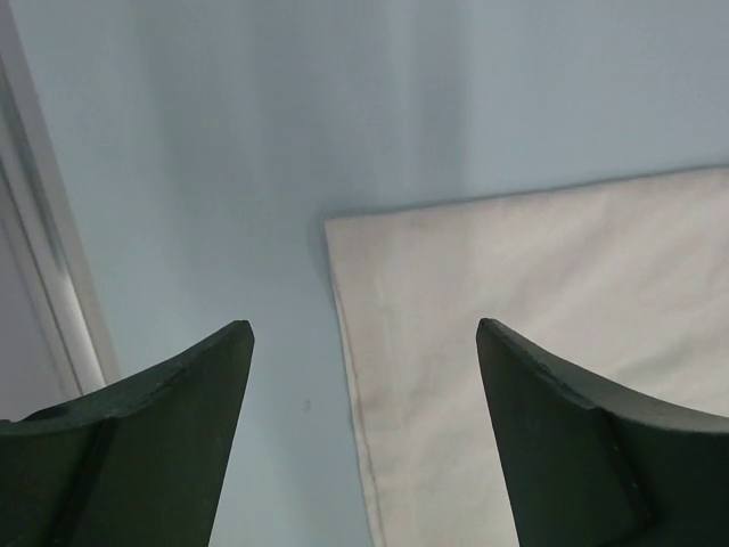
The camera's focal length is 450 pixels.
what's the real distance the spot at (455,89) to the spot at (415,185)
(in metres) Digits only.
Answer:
0.044
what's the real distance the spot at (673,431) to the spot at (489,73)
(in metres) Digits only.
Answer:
0.168
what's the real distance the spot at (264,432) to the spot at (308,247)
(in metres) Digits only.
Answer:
0.116
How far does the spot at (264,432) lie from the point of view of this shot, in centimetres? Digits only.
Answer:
25.7
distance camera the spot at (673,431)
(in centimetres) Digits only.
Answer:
5.5
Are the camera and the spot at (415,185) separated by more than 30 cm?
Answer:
no
